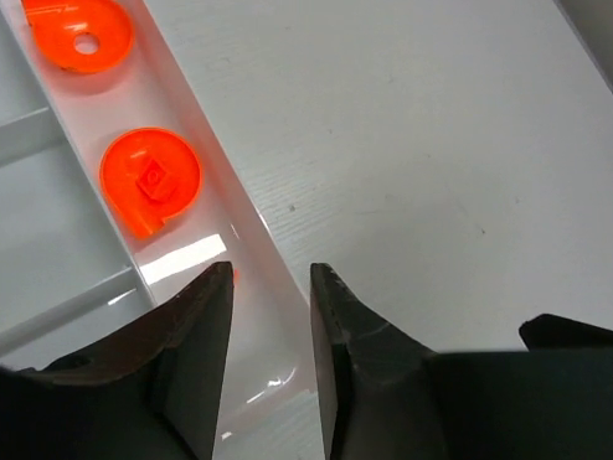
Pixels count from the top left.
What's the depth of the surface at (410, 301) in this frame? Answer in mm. 279 millimeters.
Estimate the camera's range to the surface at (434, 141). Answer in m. 0.312 meters.
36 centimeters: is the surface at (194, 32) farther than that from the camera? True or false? False.
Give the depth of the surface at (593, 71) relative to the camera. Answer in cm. 37.9 centimeters.
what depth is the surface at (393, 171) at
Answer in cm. 29.7 centimeters.
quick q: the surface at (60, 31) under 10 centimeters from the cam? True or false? False.
